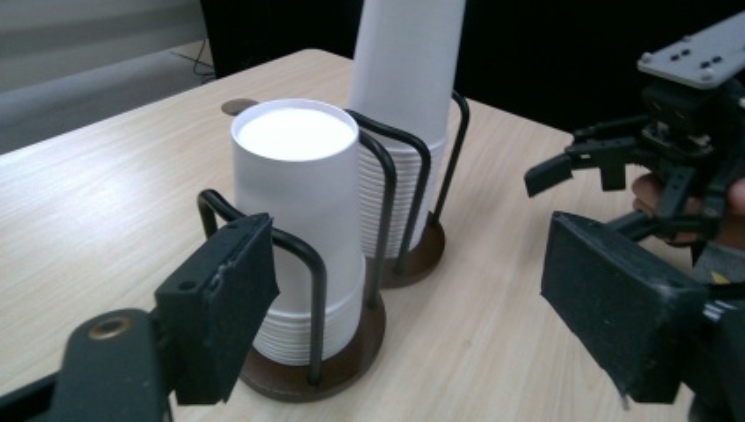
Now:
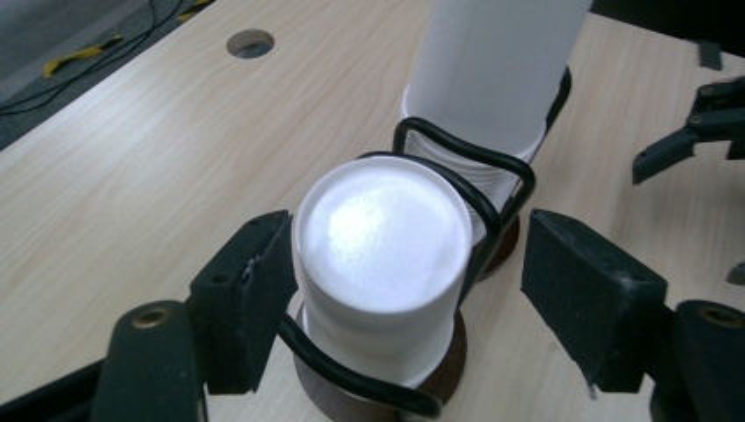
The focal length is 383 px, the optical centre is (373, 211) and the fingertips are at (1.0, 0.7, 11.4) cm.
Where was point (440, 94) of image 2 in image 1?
[364, 91]
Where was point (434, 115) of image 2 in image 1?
[360, 108]
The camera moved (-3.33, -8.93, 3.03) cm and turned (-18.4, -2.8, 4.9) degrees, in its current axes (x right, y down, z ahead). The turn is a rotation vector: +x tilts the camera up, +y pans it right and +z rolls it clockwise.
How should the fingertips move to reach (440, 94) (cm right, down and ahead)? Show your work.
In image 1: (364, 91)
Lens distortion: small
With the camera's turn undone = (364, 91) rotated by (18.4, 2.8, -4.9) degrees = (365, -64)
Disparity in y = -64 - 94 = -158 px
Pixels from centre = -64 - 211 = -275 px
Depth = (focal length · move down - pixels from centre · move ahead) / disparity = (383 · (-8.93) - (-275) · 3.03) / (-158) = (-3420.19 - (-833.25)) / (-158) = -2586.94 / (-158) = 16.4 cm
Right of the camera = (x - centre x) · depth / focal length = (440 - 373) · 16.4 / 383 = 2.9 cm
Down from the camera = (y - centre y) · depth / focal length = (94 - 211) · 16.4 / 383 = -5.0 cm
From the fingertips = (right, down, depth) - fingertips = (2.9, -5.0, 16.4) - (1.0, 0.7, 11.4) = (1.9, -5.7, 5.0) cm
Between the fingers? no
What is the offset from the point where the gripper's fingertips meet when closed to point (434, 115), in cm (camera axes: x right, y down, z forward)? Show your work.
In image 1: (360, 108)
Lens distortion: small
With the camera's turn undone = (360, 108) rotated by (18.4, 2.8, -4.9) degrees = (362, -41)
Disparity in y = -41 - 115 = -156 px
Pixels from centre = -41 - 211 = -252 px
Depth = (focal length · move down - pixels from centre · move ahead) / disparity = (383 · (-8.93) - (-252) · 3.03) / (-156) = (-3420.19 - (-763.56)) / (-156) = -2656.63 / (-156) = 17.0 cm
Right of the camera = (x - centre x) · depth / focal length = (434 - 373) · 17.0 / 383 = 2.7 cm
Down from the camera = (y - centre y) · depth / focal length = (115 - 211) · 17.0 / 383 = -4.3 cm
From the fingertips = (right, down, depth) - fingertips = (2.7, -4.3, 17.0) - (1.0, 0.7, 11.4) = (1.7, -5.0, 5.6) cm
Between the fingers? no
